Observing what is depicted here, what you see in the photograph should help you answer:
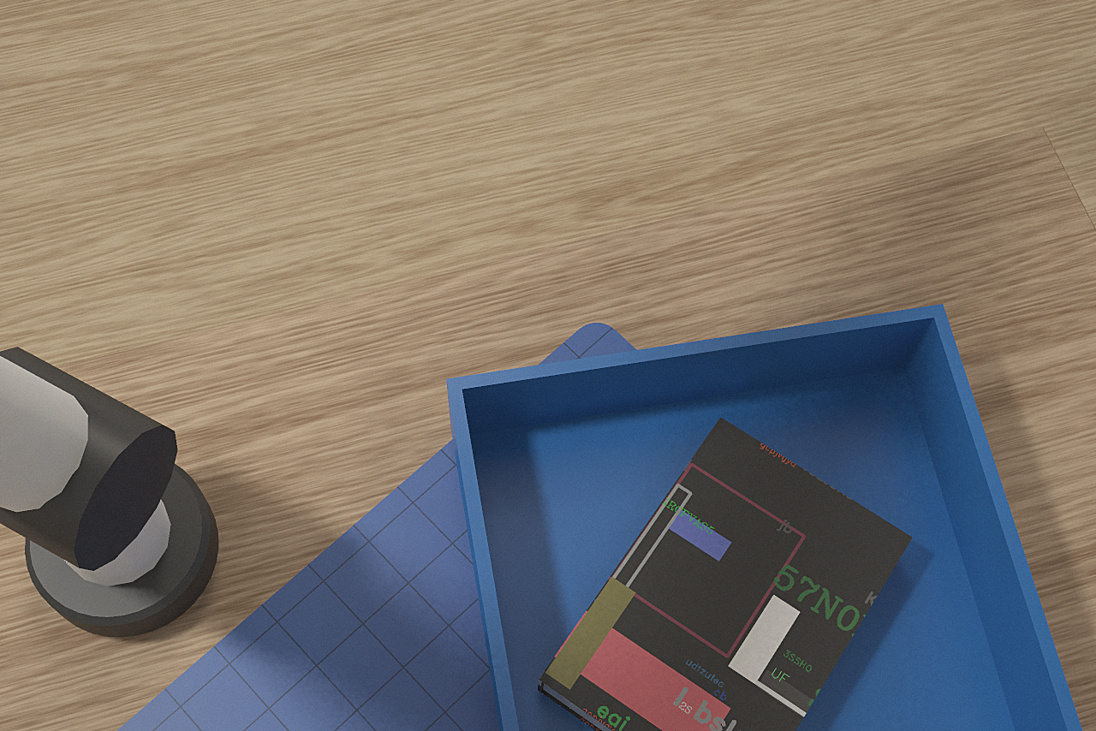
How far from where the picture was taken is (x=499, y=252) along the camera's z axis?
185.2cm

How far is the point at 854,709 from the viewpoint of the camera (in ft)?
2.700

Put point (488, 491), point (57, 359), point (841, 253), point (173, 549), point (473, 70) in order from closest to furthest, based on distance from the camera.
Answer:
1. point (173, 549)
2. point (488, 491)
3. point (841, 253)
4. point (57, 359)
5. point (473, 70)

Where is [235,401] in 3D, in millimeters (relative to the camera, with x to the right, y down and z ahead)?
(-197, 22, 897)

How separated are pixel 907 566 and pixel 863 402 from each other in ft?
0.355

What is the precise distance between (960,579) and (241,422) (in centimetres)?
45.0

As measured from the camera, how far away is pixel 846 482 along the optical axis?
2.890ft

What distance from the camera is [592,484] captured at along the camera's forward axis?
0.876 metres

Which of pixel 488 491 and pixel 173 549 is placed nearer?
pixel 173 549

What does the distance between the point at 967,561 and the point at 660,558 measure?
0.618ft

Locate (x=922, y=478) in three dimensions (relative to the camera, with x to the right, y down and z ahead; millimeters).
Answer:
(232, 70, 884)

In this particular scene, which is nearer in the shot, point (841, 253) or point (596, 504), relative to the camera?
point (596, 504)

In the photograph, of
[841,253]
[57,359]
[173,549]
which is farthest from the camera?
[57,359]

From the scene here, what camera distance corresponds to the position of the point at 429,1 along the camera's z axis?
6.618 feet

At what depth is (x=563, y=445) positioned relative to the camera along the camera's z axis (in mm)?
886

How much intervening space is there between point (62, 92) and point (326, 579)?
130.6 cm

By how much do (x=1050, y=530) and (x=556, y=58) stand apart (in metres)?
1.261

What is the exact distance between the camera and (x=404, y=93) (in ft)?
6.400

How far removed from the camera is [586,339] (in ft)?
3.019

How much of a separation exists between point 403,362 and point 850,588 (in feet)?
1.017

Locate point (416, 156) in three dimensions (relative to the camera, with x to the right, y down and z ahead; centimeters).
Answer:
(-17.6, -28.0, 191.0)

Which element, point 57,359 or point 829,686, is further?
point 57,359

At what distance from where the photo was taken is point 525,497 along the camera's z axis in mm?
871
